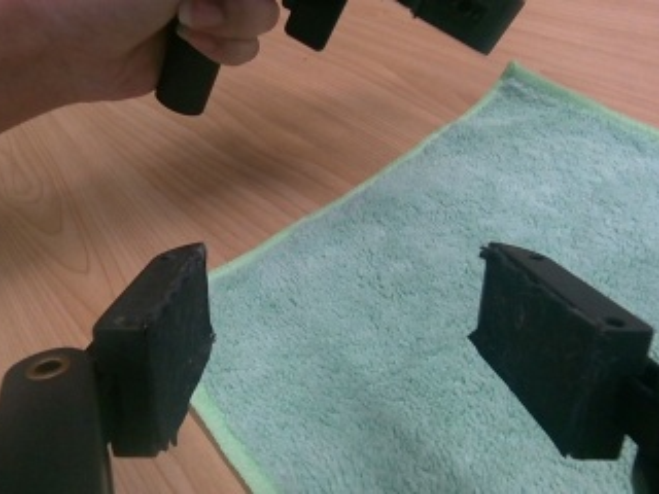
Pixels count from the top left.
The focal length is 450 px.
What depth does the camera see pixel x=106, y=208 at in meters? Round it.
Roughly 0.24 m

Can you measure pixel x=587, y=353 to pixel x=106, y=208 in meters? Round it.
Roughly 0.24 m

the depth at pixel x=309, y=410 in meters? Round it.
Roughly 0.16 m

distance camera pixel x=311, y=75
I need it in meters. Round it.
Roughly 0.32 m

